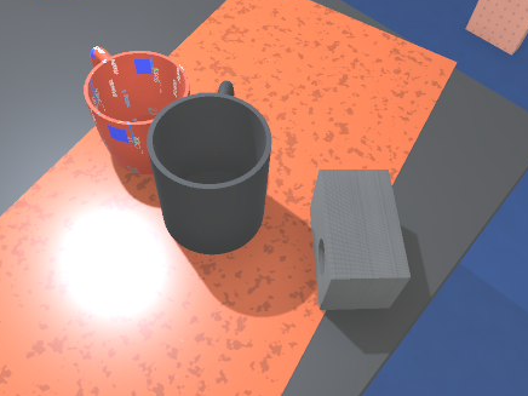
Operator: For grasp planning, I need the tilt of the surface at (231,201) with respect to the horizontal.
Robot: approx. 90°
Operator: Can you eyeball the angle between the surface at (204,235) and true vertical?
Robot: approx. 0°
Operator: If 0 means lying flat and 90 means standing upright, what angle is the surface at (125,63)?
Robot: approx. 89°
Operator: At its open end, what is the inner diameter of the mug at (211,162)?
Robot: approx. 77mm
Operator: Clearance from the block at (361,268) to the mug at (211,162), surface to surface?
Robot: approx. 39mm
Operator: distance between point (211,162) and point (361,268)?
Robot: approx. 165mm
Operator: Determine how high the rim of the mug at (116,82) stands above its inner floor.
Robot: approx. 69mm
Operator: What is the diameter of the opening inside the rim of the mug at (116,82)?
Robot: approx. 74mm
